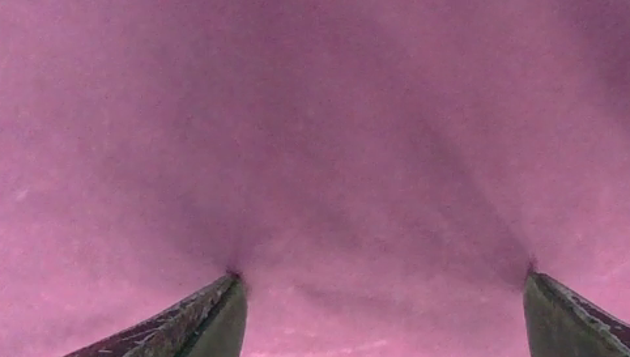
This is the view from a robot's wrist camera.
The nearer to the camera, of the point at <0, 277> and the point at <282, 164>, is the point at <282, 164>.
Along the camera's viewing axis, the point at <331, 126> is 13.1 centimetres out.
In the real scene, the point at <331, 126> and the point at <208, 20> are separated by 3.4 centimetres, point to point.
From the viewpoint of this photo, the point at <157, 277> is 15.4 centimetres away.
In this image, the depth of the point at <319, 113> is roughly 13.0 centimetres.
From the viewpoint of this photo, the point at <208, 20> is 12.4 centimetres away.
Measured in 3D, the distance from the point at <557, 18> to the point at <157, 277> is 11.6 centimetres.
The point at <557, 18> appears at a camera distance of 11.4 centimetres.
